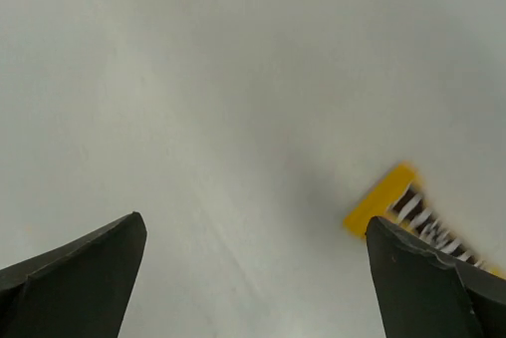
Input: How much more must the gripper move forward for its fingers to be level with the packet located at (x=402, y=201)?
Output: roughly 8.2 centimetres
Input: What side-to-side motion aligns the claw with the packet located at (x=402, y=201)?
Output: right: 9.9 centimetres
